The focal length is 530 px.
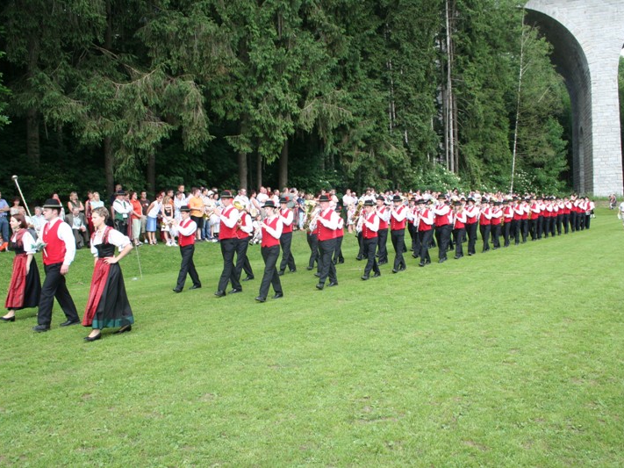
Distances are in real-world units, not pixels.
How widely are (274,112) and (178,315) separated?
15.5m

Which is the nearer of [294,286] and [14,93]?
[294,286]

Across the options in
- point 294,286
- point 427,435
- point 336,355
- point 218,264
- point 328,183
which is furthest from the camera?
point 328,183

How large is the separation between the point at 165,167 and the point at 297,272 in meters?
12.0

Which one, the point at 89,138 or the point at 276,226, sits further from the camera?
the point at 89,138

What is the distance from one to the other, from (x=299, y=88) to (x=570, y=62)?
37.5m

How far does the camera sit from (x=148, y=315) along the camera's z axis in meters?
9.34

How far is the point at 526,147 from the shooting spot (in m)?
47.4

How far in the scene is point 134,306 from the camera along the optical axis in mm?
10228

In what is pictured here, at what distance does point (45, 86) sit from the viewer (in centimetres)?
1770

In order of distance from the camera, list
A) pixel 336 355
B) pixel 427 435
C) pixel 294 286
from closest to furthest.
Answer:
pixel 427 435 → pixel 336 355 → pixel 294 286

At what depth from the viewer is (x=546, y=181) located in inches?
1891

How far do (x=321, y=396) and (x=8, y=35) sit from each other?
17.9 m

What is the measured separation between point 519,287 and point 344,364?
609 cm

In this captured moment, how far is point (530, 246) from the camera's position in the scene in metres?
20.2

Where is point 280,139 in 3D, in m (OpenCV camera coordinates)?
(-1.38, -4.13, 23.14)

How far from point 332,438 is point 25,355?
4.84m

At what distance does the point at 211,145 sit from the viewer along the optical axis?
88.3 ft

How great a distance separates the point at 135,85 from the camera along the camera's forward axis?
19.1 meters

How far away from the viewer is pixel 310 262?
49.3 feet

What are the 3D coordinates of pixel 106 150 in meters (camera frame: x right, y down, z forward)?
(-7.68, -3.12, 19.84)

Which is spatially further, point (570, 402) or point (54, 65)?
point (54, 65)

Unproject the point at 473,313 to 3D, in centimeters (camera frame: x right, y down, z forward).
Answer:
(260, 129, 857)
